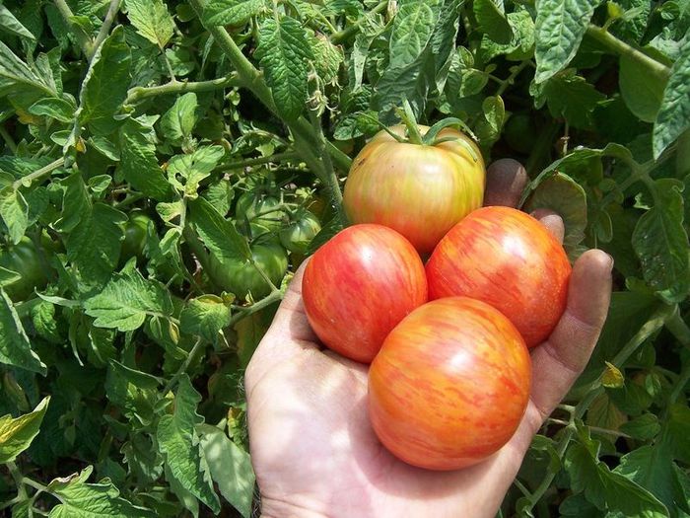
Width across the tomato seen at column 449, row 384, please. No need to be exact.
Around 0.05 metres, I'd say.
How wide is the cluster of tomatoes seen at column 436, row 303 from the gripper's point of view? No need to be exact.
My estimate is 0.10 metres.
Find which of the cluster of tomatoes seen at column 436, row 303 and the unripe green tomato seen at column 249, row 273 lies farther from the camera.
The unripe green tomato is further.
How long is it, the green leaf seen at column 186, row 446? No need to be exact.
close to 0.05 metres
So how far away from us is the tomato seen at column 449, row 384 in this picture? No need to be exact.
0.39 metres or so.
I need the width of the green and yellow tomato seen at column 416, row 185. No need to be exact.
Just about 0.06 metres.
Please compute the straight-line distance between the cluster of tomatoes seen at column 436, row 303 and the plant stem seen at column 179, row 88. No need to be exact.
0.15 metres or so.
